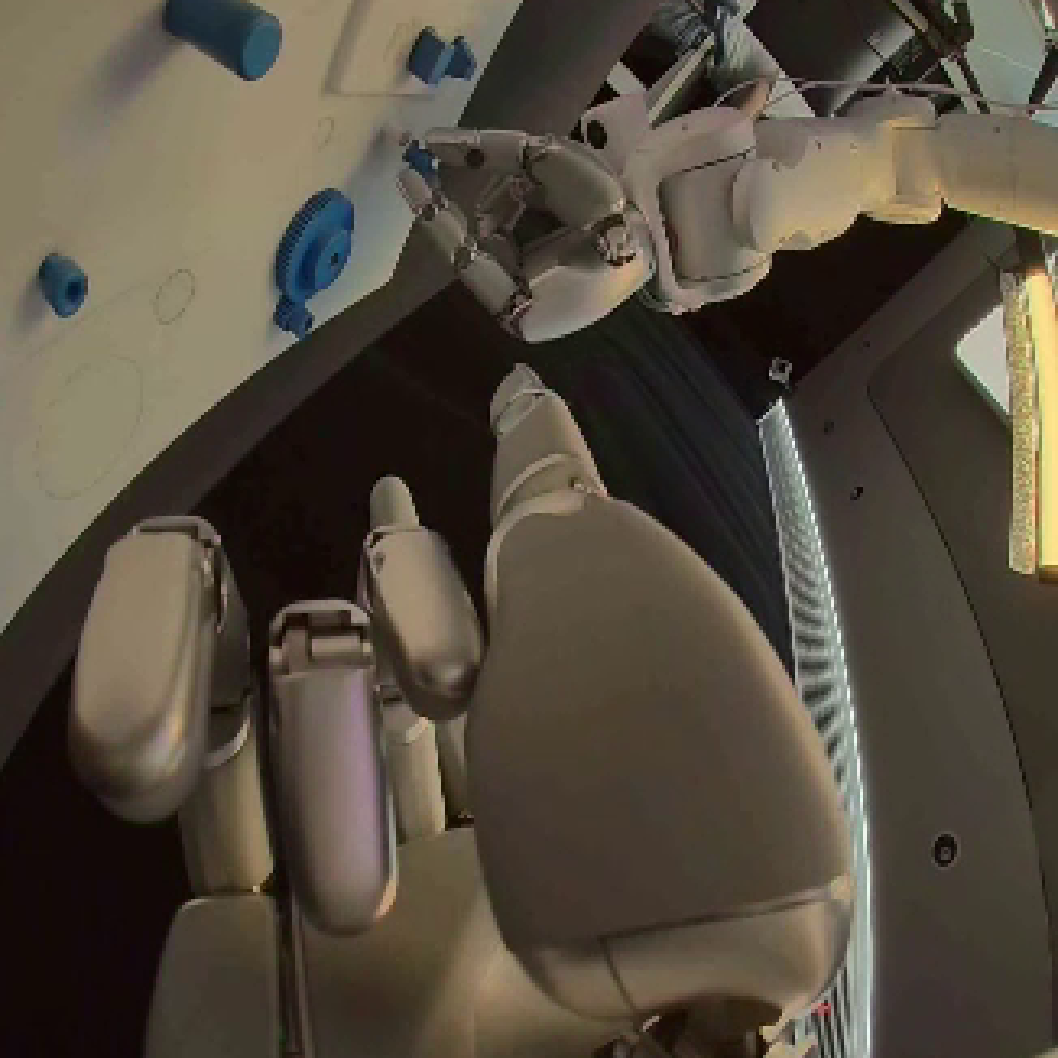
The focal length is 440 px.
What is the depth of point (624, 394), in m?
1.477
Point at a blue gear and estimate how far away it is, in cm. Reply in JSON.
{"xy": [316, 241], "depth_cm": 21.5}
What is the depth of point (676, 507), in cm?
146.5
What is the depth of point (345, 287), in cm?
31.4
